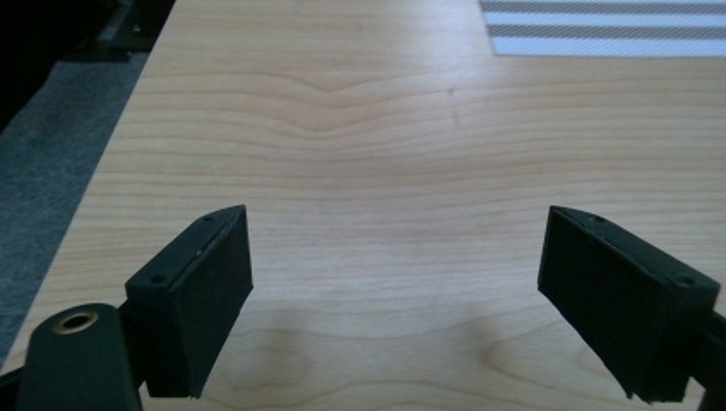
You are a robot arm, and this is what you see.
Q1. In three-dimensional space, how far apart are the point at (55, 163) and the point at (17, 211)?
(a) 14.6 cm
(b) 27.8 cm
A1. a

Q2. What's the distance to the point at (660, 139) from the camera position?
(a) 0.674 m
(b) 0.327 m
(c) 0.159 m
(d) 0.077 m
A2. c

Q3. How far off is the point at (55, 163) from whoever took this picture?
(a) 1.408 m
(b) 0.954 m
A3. b

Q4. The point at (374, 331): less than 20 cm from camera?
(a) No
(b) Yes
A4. b

